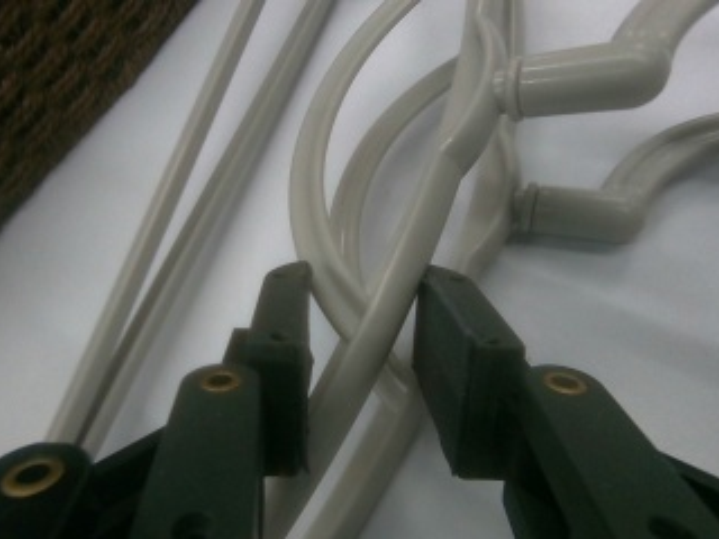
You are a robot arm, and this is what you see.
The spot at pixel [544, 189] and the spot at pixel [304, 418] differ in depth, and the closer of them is the spot at pixel [304, 418].
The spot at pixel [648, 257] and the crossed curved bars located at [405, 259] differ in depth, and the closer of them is the crossed curved bars located at [405, 259].
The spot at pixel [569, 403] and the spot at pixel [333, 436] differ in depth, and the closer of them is the spot at pixel [569, 403].
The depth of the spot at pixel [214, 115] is 21 cm.
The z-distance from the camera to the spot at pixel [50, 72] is 22 cm.
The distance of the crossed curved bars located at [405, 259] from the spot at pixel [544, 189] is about 6 cm.
